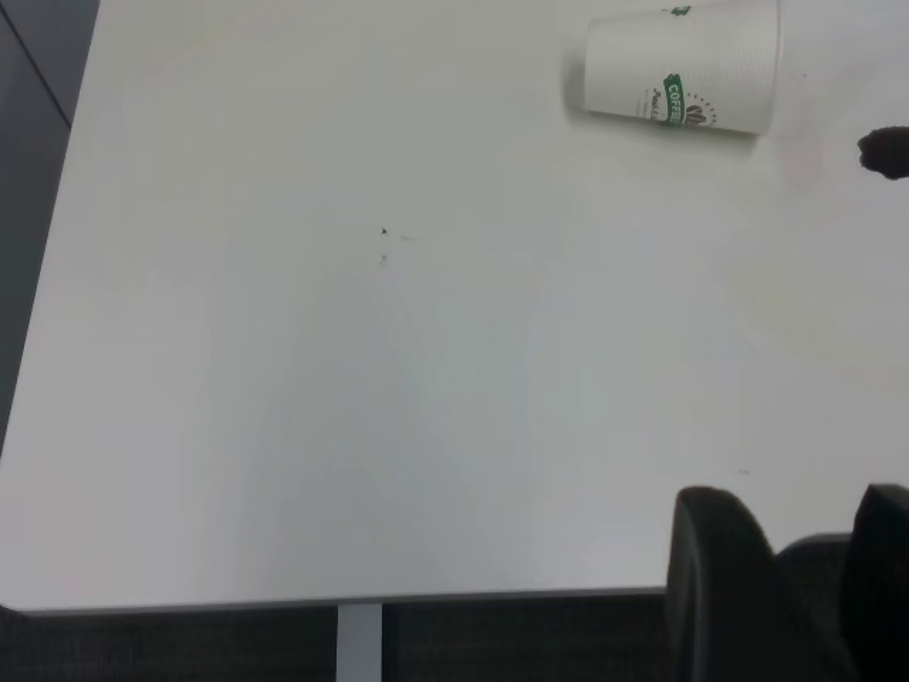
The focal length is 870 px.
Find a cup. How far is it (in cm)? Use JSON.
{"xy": [682, 68], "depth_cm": 53.7}
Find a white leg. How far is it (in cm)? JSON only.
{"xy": [358, 642], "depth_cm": 109.2}
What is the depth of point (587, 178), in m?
0.565
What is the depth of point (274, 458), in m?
0.476
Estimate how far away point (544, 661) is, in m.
1.146
